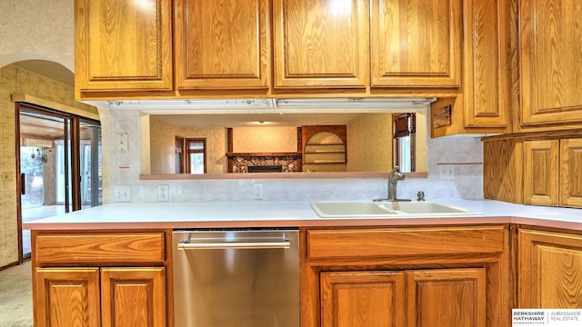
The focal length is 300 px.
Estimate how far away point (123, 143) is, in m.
1.942
